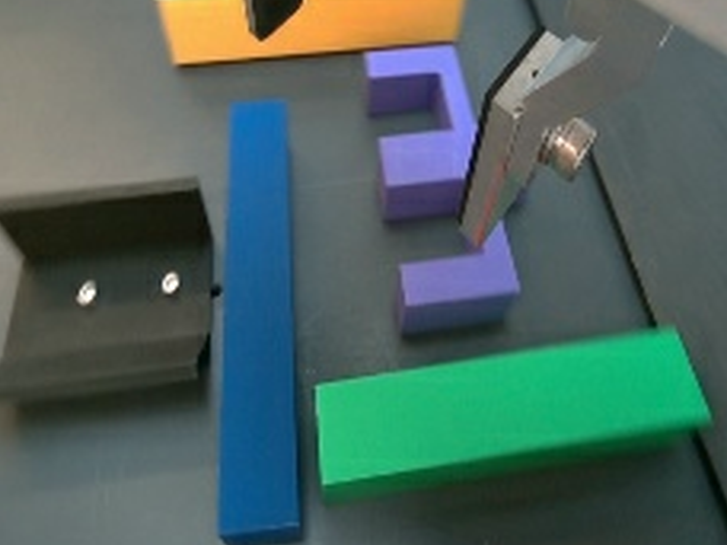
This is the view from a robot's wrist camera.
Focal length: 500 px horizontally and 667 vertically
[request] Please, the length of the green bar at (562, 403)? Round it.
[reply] roughly 20 cm
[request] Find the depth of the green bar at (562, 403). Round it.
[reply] roughly 25 cm
